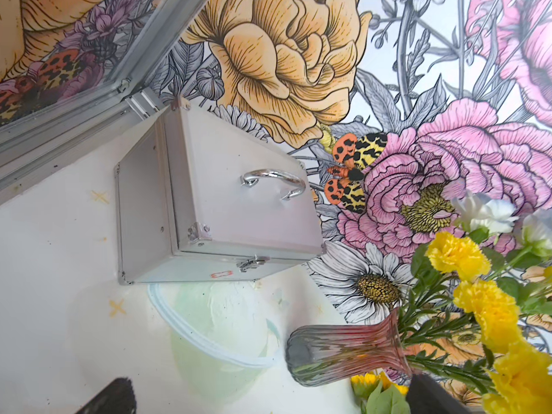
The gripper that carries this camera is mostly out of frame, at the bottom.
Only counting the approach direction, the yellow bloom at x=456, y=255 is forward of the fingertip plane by 22 centimeters.
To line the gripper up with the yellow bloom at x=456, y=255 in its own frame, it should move 21 centimeters to the right and 8 centimeters down.
